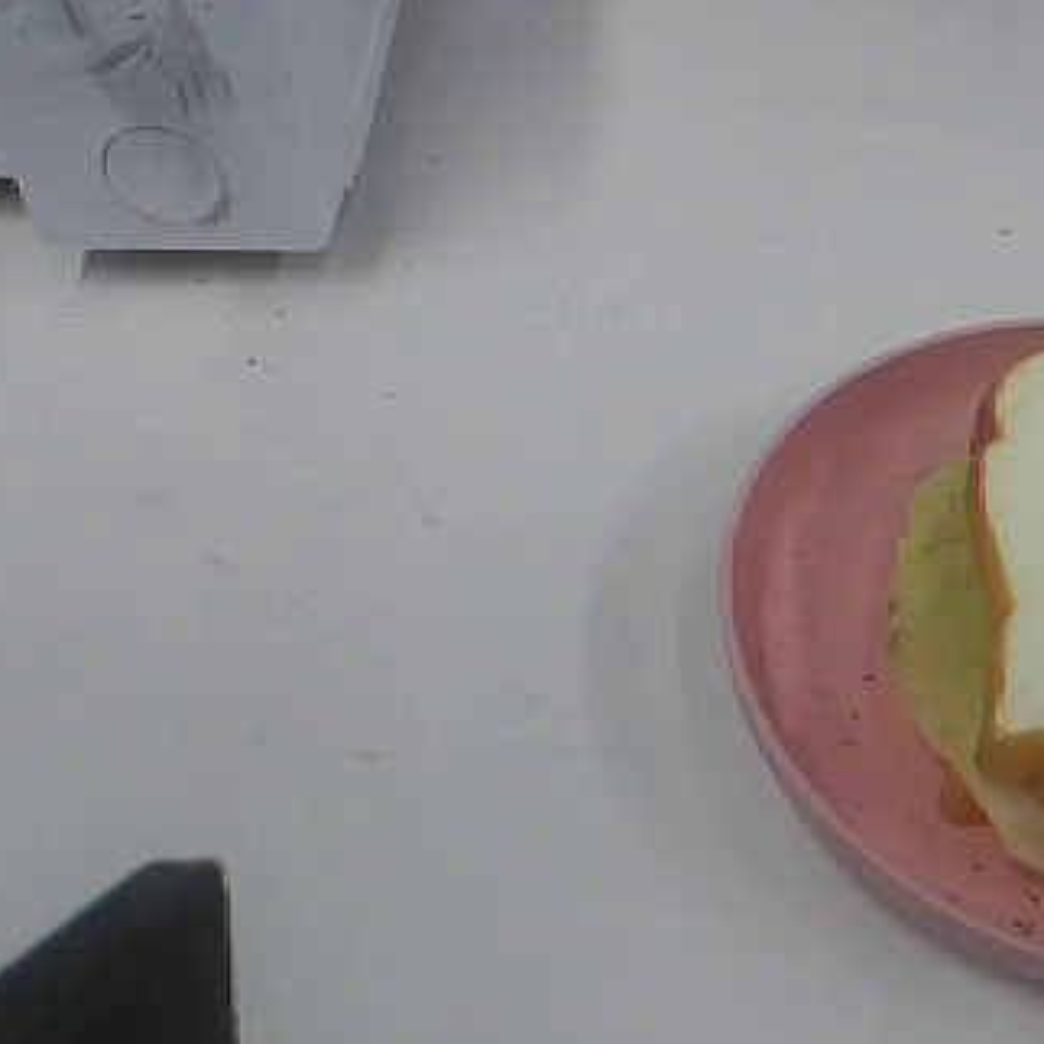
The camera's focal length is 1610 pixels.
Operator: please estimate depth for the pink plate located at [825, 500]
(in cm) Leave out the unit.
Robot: 45.4
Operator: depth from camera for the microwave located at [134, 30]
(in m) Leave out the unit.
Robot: 0.440
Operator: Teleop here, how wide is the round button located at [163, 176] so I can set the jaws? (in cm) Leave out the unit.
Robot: 3.5
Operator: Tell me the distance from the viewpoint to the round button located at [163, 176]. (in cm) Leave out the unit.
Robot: 49.6
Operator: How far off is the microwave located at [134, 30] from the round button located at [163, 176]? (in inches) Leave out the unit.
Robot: 2.5
